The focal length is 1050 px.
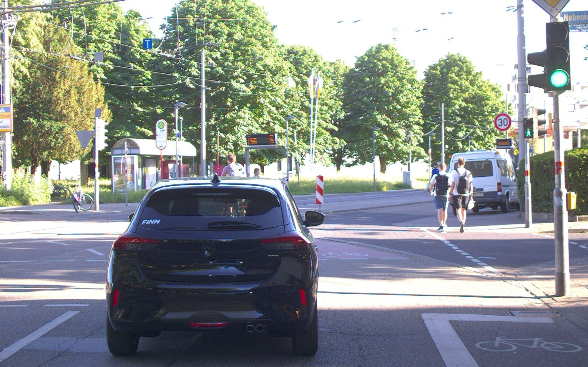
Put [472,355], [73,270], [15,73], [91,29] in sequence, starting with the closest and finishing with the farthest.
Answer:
[472,355], [73,270], [15,73], [91,29]

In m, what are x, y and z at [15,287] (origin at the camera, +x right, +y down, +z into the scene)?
(-3.53, 1.37, 13.38)

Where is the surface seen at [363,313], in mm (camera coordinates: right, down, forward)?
(768, 1421, 11183)

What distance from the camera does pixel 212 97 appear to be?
190 feet

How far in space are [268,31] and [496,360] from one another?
6087 centimetres

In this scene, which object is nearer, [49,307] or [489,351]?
[489,351]

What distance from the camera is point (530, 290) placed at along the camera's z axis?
13506 millimetres

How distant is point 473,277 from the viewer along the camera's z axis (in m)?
14.9

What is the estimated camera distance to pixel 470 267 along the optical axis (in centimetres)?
1648

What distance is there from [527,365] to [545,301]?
4279mm

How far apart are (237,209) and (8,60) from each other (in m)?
44.1

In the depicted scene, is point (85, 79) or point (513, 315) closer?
point (513, 315)

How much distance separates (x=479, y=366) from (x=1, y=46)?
45.0 m

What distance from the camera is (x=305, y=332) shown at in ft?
25.8

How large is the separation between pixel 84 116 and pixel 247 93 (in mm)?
13976

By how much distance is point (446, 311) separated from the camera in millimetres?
11397

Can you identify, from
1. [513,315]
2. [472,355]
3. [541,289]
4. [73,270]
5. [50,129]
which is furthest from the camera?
[50,129]

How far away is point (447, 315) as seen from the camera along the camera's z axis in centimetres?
1106

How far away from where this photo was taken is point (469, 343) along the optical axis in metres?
9.21

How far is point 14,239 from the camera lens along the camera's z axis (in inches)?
897

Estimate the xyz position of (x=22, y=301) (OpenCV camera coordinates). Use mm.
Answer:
(-3074, 1382, 11974)

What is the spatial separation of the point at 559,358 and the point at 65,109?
159ft

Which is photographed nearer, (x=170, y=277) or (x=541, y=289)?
(x=170, y=277)
